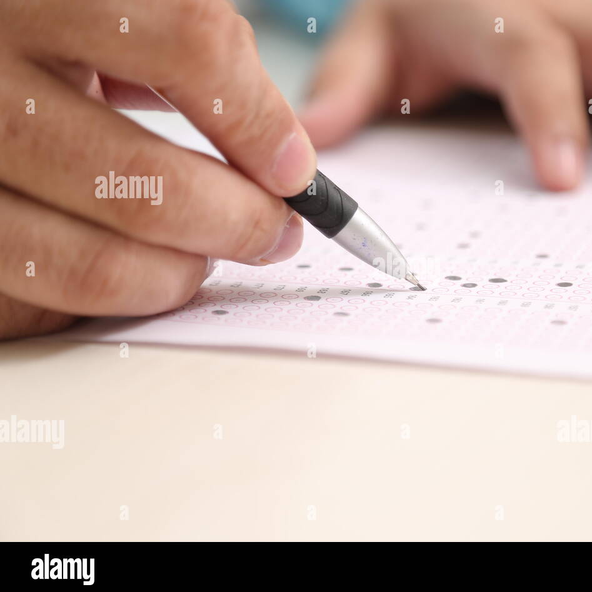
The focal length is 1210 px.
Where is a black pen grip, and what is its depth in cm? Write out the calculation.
Pixel: (324, 205)
Opposite edges: (301, 192), (349, 220)
Size in pixels = √((349 − 301)² + (220 − 192)²) = 56 px
Actual size ≈ 1.2 cm
Distance from the camera = focal length × actual size ÷ size in pixels = 1210 × 1.2 ÷ 56 = 25.9 cm
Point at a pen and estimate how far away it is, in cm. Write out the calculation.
Pixel: (344, 224)
Opposite edges: (147, 85), (425, 288)
Size in pixels = √((425 − 147)² + (288 − 85)²) = 344 px
Actual size ≈ 7.5 cm
Distance from the camera = focal length × actual size ÷ size in pixels = 1210 × 7.5 ÷ 344 = 26.4 cm
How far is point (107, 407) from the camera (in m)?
0.23
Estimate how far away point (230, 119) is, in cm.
24.1
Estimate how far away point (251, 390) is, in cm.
23.5
